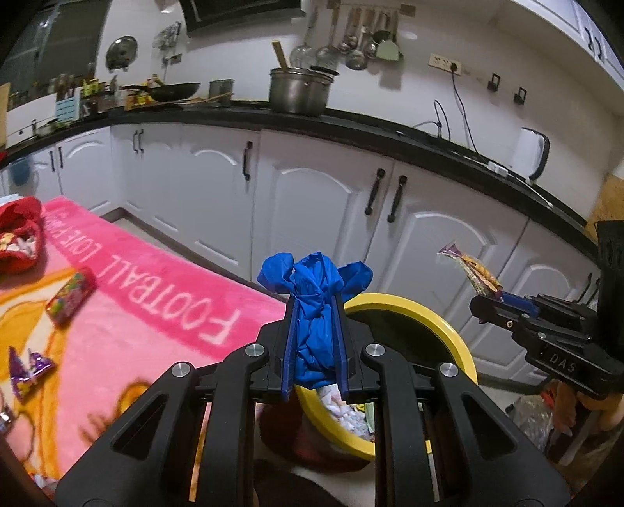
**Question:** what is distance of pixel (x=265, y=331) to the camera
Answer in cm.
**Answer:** Roughly 9.3 cm.

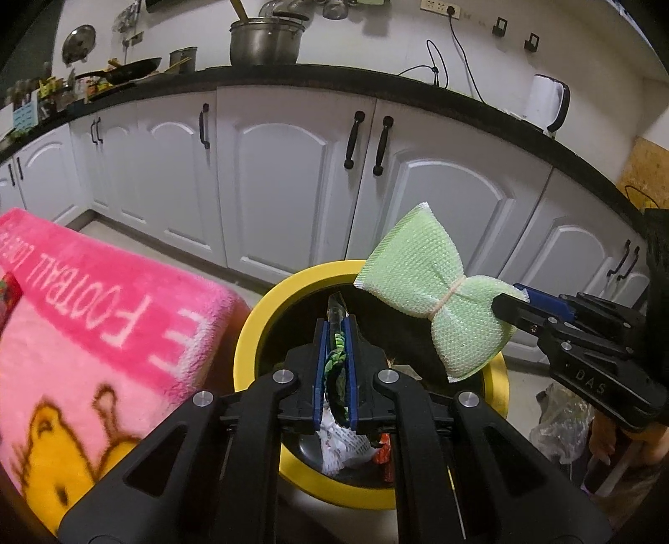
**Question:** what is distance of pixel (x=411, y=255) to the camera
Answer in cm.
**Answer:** Roughly 19.4 cm.

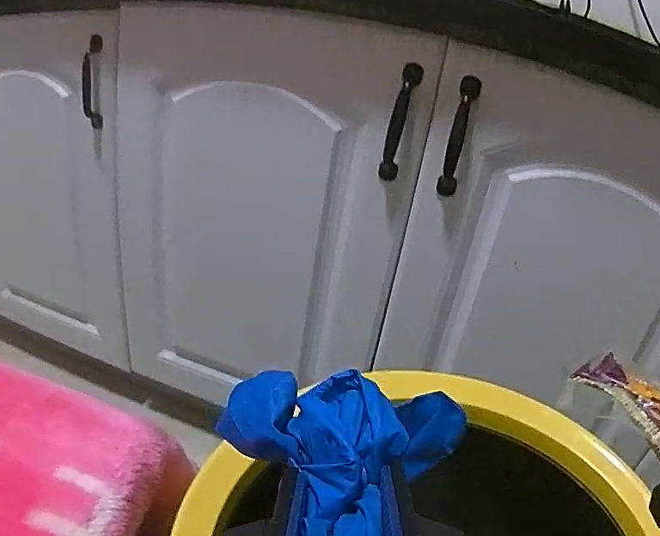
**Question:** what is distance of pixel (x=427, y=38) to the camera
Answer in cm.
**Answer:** Roughly 47.5 cm.

